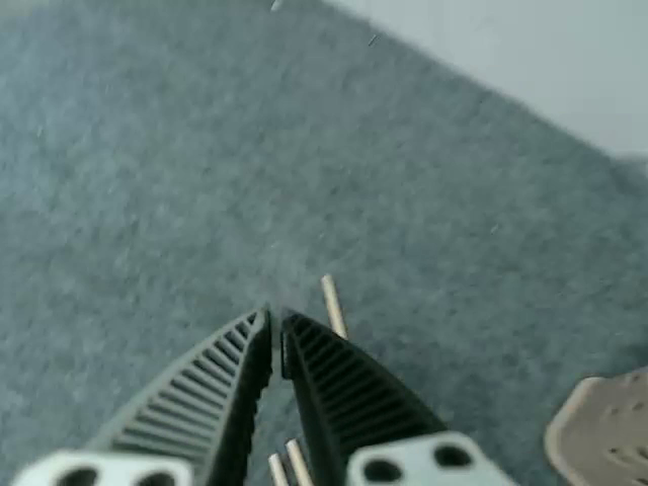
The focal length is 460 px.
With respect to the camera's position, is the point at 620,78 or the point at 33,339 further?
the point at 620,78

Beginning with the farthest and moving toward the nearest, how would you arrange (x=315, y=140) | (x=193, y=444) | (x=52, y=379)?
(x=315, y=140), (x=52, y=379), (x=193, y=444)

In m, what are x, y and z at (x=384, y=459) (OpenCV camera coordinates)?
(0.010, 0.034, 0.073)

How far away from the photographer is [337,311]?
28.7 centimetres

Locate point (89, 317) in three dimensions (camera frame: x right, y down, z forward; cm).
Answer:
(-13.5, 4.2, 26.4)

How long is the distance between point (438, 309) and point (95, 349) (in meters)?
0.208

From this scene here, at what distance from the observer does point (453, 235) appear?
1.084 feet

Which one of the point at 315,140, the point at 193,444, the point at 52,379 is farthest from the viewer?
the point at 315,140

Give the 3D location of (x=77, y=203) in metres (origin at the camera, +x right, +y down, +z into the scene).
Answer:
(-0.160, -0.027, 0.299)

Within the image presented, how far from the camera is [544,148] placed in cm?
38.7

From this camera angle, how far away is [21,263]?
27.3cm

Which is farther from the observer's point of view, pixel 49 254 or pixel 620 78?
pixel 620 78

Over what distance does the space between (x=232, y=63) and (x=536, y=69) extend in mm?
262

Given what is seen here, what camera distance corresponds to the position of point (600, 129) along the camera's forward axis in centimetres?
40.4

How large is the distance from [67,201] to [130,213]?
4.0cm

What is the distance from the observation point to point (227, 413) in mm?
85

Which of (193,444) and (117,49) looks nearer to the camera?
(193,444)

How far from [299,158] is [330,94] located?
0.248ft

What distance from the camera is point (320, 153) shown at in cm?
35.0

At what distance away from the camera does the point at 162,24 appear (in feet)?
1.305

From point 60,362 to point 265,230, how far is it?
14.1cm

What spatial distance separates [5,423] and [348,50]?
1.223ft

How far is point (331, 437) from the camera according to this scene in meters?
0.082
